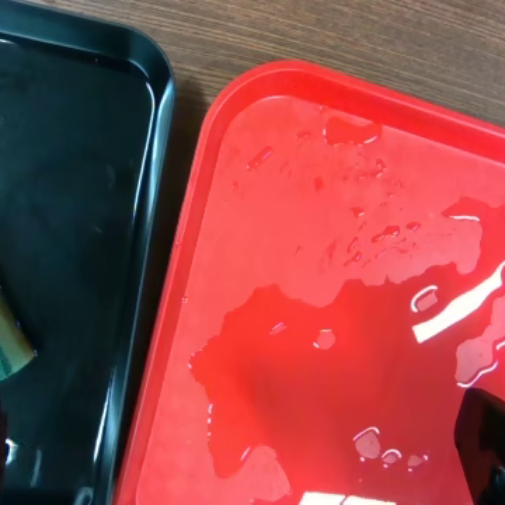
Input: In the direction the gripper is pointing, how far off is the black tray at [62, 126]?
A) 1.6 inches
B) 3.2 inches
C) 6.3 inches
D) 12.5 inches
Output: C
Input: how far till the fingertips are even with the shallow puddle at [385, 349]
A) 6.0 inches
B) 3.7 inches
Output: A
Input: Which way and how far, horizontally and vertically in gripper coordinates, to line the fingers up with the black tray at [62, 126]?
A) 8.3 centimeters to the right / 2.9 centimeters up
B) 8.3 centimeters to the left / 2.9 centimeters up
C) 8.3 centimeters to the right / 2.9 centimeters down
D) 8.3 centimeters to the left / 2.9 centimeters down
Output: B
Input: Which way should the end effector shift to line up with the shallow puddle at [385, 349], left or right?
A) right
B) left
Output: A
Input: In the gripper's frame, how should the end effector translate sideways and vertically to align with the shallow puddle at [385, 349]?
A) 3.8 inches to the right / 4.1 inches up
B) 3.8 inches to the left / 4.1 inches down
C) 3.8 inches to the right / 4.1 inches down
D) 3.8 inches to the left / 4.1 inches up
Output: C
